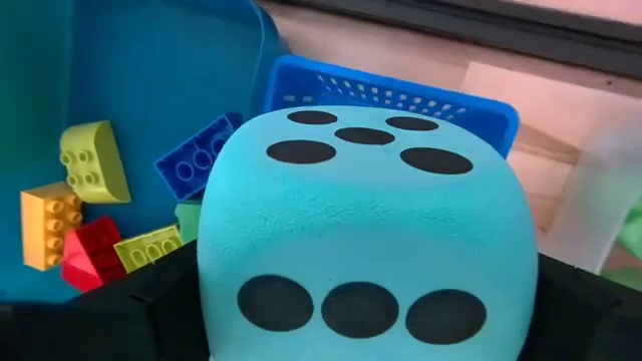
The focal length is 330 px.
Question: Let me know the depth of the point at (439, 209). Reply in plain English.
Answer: The distance between the lens and the point at (439, 209) is 6.2 cm.

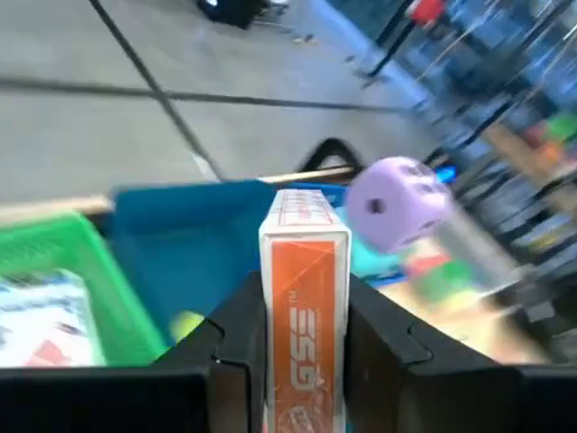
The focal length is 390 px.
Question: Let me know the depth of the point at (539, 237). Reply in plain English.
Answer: The distance between the lens and the point at (539, 237) is 286.9 cm.

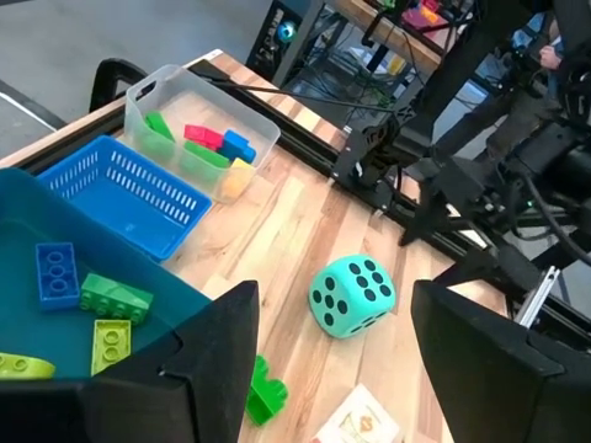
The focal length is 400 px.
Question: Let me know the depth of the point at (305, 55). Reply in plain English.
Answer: The distance between the lens and the point at (305, 55) is 244.9 cm.

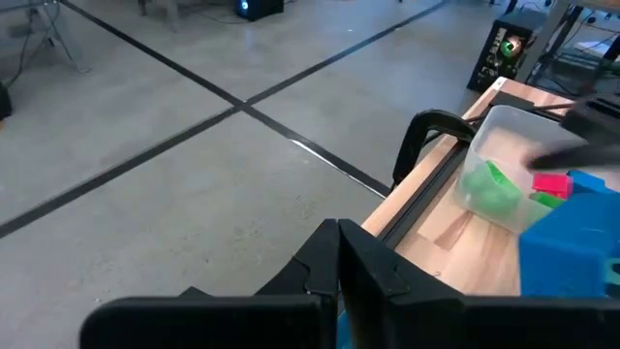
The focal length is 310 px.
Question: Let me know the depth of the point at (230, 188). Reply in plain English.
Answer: The distance between the lens and the point at (230, 188) is 153.6 cm.

